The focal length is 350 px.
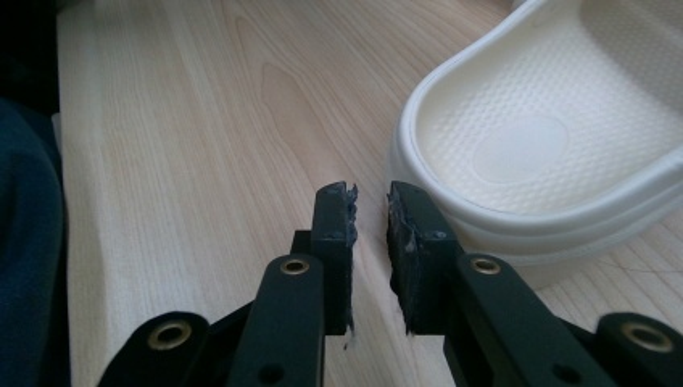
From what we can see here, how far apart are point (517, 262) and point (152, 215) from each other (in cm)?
16.2

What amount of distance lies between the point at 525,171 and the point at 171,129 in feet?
0.612

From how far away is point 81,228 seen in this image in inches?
6.76

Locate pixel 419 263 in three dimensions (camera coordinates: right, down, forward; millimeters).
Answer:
(17, 15, 76)

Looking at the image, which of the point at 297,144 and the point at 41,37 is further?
the point at 41,37

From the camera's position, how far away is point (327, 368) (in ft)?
0.419

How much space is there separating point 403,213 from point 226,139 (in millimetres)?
132

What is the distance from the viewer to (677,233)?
140mm

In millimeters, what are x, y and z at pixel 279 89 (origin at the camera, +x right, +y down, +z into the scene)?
(-36, -62, 207)

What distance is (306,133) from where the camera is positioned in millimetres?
187

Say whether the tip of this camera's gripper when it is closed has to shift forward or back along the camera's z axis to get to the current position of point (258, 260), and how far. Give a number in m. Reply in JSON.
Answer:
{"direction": "forward", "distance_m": 0.040}

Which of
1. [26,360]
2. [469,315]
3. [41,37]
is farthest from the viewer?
[41,37]

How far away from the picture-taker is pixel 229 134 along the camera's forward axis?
19.2cm

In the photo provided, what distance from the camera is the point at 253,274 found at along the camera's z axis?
15.0cm

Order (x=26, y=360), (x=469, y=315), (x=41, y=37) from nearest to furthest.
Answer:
1. (x=469, y=315)
2. (x=26, y=360)
3. (x=41, y=37)

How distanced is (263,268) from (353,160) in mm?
67

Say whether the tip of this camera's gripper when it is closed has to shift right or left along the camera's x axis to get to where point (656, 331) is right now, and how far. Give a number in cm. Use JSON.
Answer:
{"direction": "right", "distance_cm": 4.1}

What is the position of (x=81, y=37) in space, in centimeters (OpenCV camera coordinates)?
(-19.3, -11.7, 25.9)

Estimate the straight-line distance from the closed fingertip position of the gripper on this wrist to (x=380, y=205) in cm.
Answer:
4.9

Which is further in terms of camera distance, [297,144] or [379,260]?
[297,144]

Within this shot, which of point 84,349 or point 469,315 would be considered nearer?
point 469,315

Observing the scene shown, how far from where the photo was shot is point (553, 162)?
158 millimetres

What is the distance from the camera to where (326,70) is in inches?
8.31

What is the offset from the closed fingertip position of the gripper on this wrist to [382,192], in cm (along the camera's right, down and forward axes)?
(1.1, -0.9, 5.1)

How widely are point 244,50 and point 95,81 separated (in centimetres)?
10.1

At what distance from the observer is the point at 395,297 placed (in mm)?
138

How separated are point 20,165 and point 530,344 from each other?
228 mm
